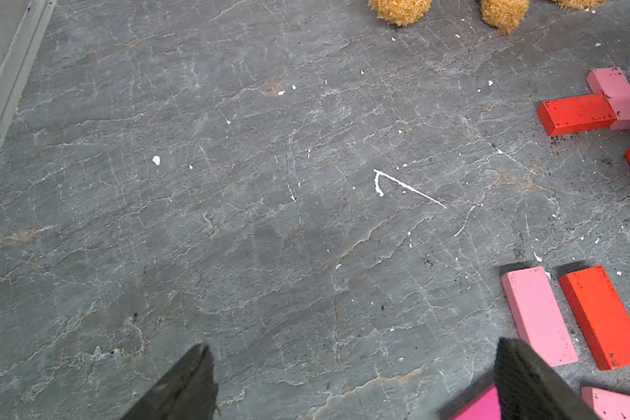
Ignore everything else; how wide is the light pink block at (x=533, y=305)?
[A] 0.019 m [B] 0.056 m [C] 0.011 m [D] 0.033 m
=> D
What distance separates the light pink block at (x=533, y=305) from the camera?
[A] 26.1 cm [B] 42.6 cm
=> A
